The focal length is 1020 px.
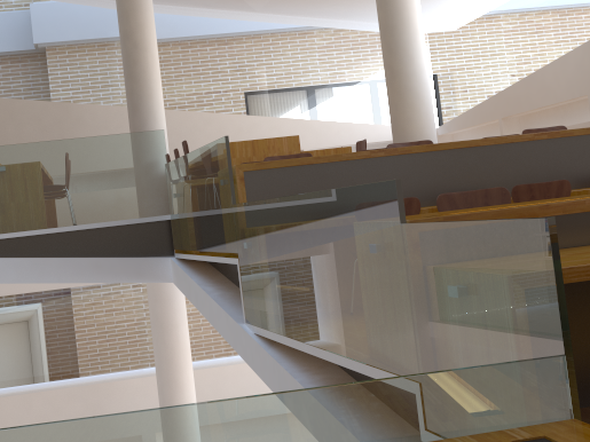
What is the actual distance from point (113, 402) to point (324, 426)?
36.2ft

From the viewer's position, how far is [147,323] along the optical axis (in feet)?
44.8

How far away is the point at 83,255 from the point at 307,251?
4.53 metres

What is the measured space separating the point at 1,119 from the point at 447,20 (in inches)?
239

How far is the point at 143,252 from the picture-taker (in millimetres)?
9268

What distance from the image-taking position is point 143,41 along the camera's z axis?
11.6 m

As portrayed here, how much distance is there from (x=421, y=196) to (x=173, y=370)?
18.3 ft

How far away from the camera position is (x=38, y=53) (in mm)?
13399

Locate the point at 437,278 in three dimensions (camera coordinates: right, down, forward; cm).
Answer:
(50, 20, 360)

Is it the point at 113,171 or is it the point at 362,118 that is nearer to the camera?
the point at 113,171

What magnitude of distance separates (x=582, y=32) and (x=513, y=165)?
12.4 feet

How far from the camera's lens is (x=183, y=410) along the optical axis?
8.83 ft

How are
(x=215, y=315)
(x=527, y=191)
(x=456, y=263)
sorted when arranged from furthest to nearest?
(x=215, y=315) > (x=527, y=191) > (x=456, y=263)

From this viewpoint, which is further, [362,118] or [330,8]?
[362,118]

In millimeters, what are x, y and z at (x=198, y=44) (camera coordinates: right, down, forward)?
(-1326, -2437, 13834)

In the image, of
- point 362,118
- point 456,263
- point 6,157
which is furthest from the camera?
point 362,118

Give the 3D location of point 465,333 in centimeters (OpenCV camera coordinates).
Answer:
(56, 37, 342)

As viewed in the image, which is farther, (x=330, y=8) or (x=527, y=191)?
(x=330, y=8)

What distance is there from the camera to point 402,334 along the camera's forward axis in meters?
3.98

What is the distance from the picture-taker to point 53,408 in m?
13.2

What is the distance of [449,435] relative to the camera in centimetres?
278

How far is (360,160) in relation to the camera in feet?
22.2

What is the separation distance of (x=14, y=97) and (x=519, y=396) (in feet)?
38.0
